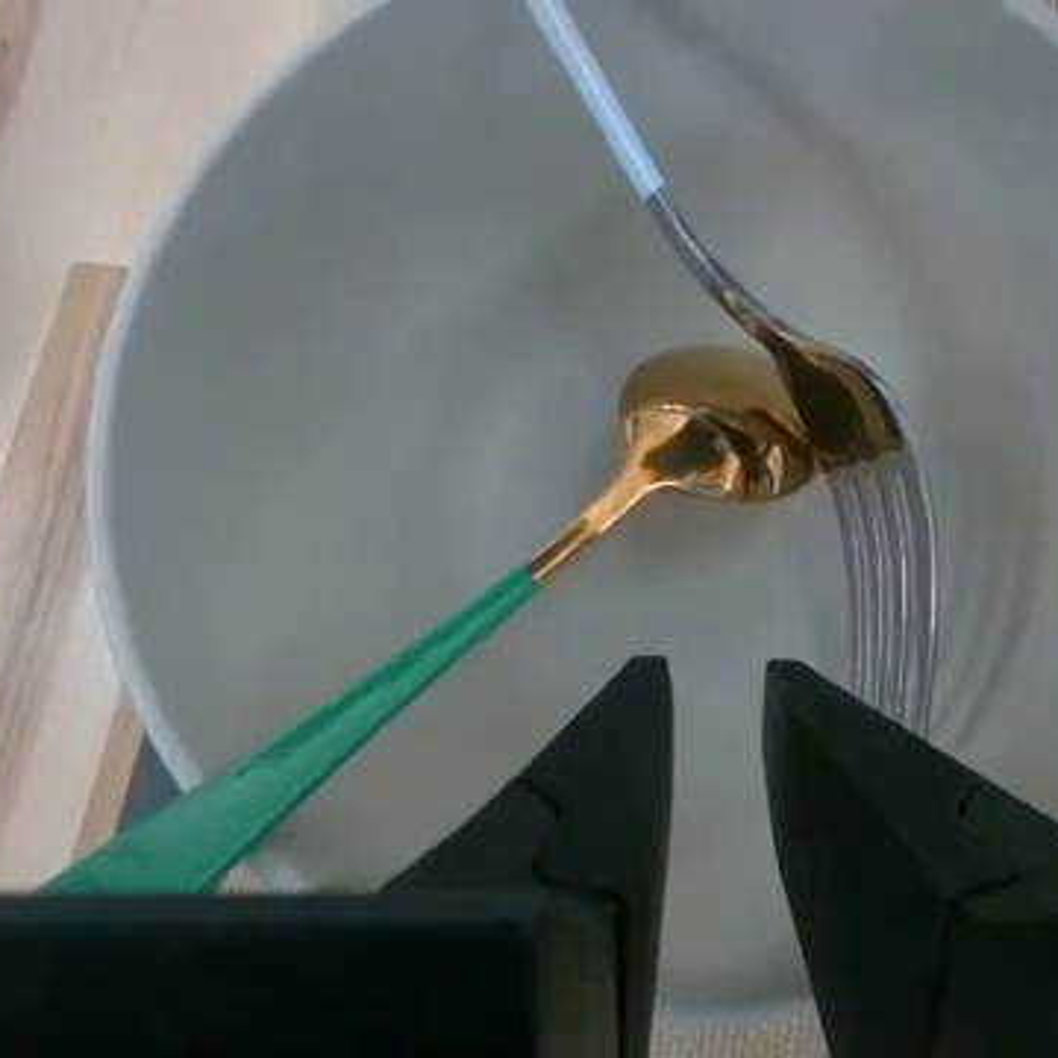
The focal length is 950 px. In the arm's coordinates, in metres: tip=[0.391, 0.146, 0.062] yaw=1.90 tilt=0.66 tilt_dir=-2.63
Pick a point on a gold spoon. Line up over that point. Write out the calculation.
Gold spoon: pixel (700, 442)
Going straight down, the gripper lands at: (732, 738)
Error right in the picture: about -0.004 m
Error up in the picture: about 0.050 m
Picture right, in the arm's axes = (cos(yaw), sin(yaw)) = (cos(1.90), sin(1.90)) = (-0.323, 0.946)
Picture up, in the arm's axes = (-sin(yaw), cos(yaw)) = (-0.946, -0.323)
Move = error right * picture right + error up * picture up = -0.004 * (-0.323, 0.946) + 0.050 * (-0.946, -0.323) = (-0.046, -0.020) m
New position = tip + move = (0.391, 0.146) + (-0.046, -0.020) = (0.345, 0.126) m
Length of the move = sqrt((-0.046)^2 + (-0.020)^2) = 0.050 m
Lined up before the move (within 0.02 m)? 0.050 >= 0.02, so no
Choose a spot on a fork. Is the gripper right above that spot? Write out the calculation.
Fork: pixel (865, 489)
Going straight down, the gripper lands at: (732, 738)
Error right in the picture: about 0.026 m
Error up in the picture: about 0.045 m
Picture right, in the arm's axes = (cos(yaw), sin(yaw)) = (cos(1.90), sin(1.90)) = (-0.323, 0.946)
Picture up, in the arm's axes = (-sin(yaw), cos(yaw)) = (-0.946, -0.323)
Move = error right * picture right + error up * picture up = 0.026 * (-0.323, 0.946) + 0.045 * (-0.946, -0.323) = (-0.051, 0.010) m
New position = tip + move = (0.391, 0.146) + (-0.051, 0.010) = (0.340, 0.156) m
Length of the move = sqrt((-0.051)^2 + 0.010^2) = 0.052 m
Lined up (within 0.02 m)? 0.052 >= 0.02, so no
